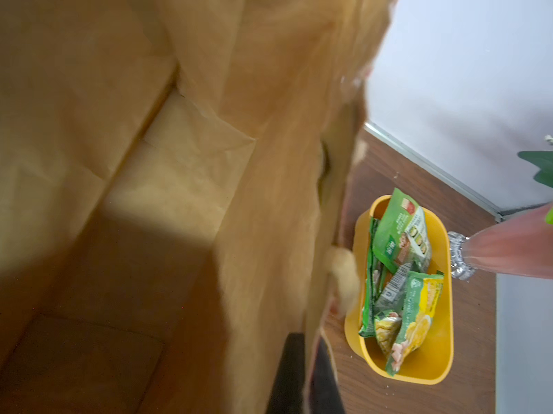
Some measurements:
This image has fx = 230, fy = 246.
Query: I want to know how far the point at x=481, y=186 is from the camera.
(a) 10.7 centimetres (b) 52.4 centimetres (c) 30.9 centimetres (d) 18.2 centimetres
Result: (b)
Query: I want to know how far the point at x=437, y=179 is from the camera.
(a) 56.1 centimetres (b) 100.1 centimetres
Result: (a)
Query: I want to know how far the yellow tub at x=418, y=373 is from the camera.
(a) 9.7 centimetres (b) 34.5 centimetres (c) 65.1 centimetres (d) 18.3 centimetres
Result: (b)
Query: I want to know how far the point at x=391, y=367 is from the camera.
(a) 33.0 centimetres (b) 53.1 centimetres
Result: (a)
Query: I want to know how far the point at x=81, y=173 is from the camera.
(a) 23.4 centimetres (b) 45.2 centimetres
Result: (a)
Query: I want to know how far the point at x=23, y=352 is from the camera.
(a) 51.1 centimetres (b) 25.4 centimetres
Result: (b)
